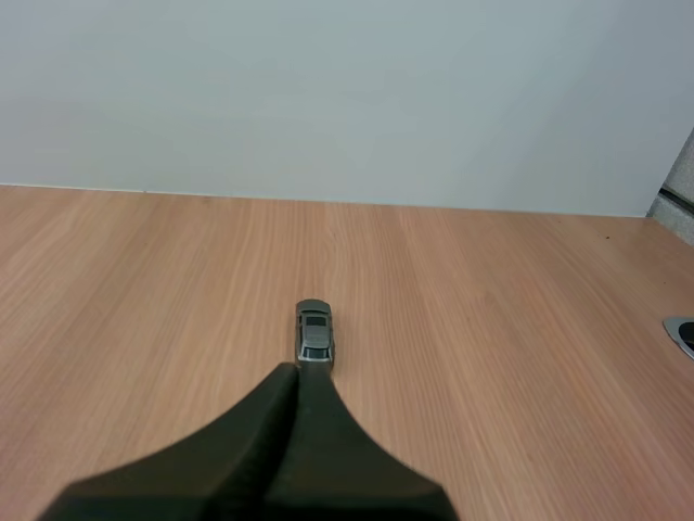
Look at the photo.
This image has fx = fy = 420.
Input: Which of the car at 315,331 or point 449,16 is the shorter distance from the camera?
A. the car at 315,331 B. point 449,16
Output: A.
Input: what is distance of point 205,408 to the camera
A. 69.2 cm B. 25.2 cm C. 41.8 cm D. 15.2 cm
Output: B.
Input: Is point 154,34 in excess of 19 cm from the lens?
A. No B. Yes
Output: B.
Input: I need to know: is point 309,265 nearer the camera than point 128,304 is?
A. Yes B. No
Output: B.
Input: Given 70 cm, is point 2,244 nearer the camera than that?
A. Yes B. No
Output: A.
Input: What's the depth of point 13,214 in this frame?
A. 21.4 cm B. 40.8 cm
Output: B.
